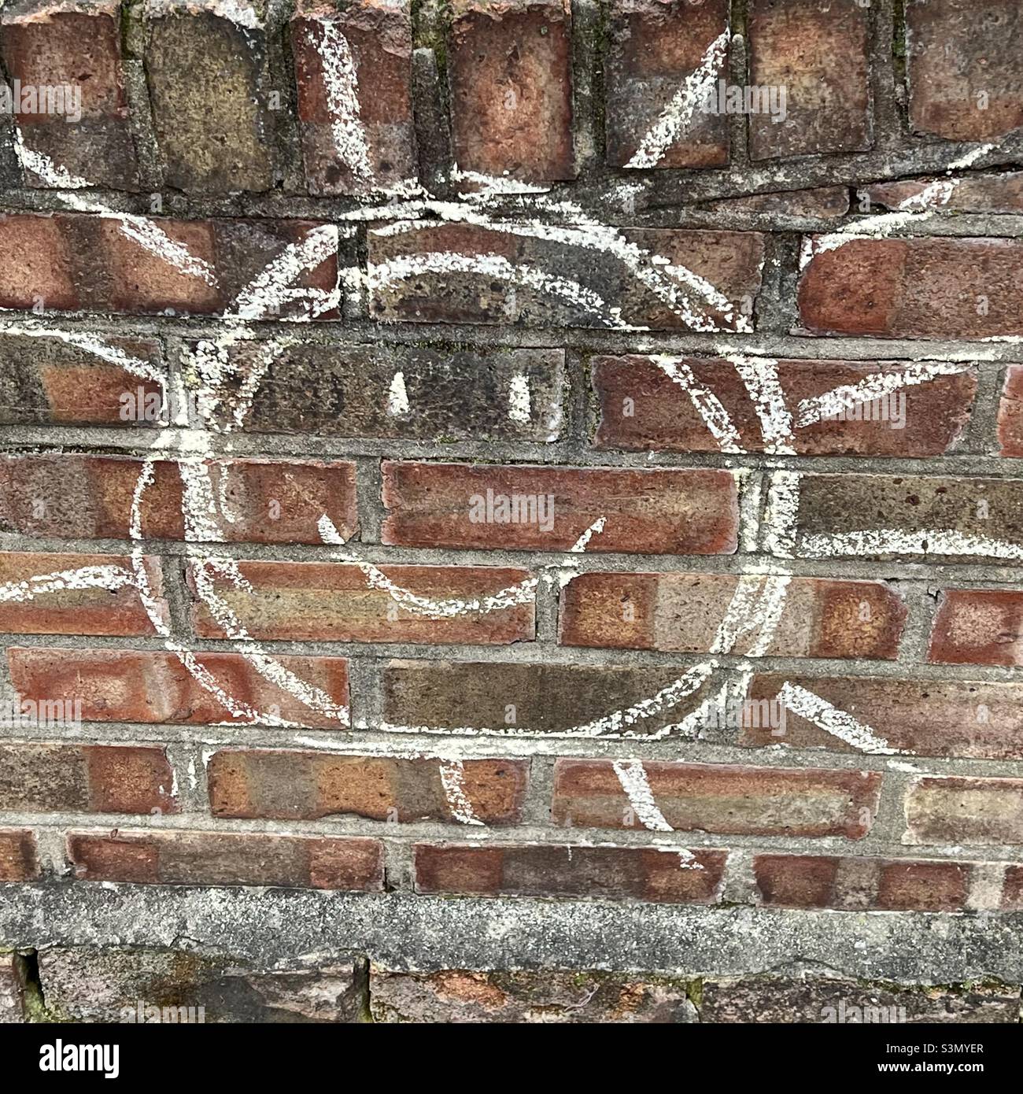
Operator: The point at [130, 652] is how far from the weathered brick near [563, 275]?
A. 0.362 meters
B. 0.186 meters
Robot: A
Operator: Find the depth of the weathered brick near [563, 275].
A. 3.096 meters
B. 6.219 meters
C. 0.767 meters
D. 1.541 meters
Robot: C
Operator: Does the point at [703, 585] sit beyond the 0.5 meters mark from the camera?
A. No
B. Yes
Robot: B
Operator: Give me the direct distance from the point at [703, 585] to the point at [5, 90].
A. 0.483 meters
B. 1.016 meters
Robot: A
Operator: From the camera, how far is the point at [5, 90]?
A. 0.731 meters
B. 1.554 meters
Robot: A
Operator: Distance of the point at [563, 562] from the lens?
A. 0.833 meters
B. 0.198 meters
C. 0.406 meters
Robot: A
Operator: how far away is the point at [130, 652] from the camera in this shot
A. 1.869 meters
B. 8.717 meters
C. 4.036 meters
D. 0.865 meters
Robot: D
